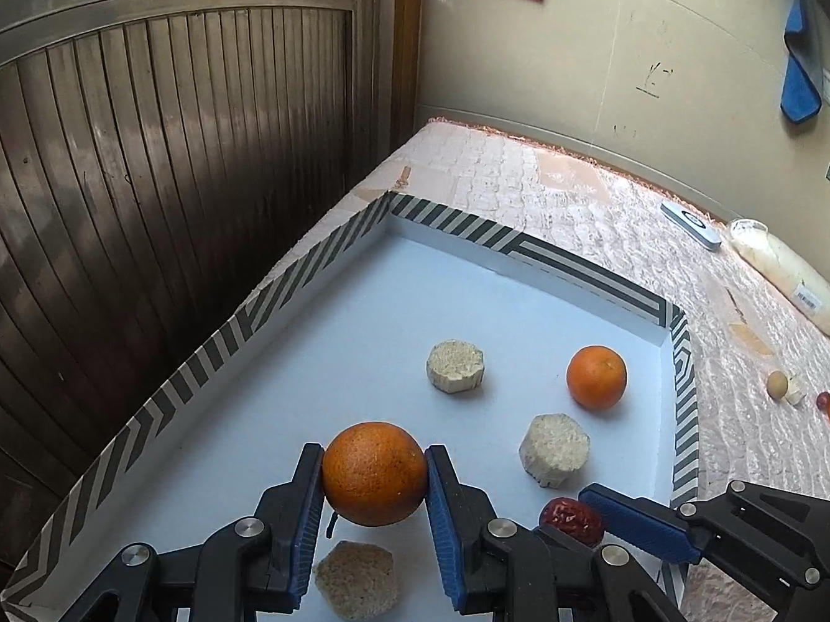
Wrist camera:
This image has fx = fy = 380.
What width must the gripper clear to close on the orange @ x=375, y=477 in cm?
3.0 cm.

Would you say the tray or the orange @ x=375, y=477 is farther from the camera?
The tray.

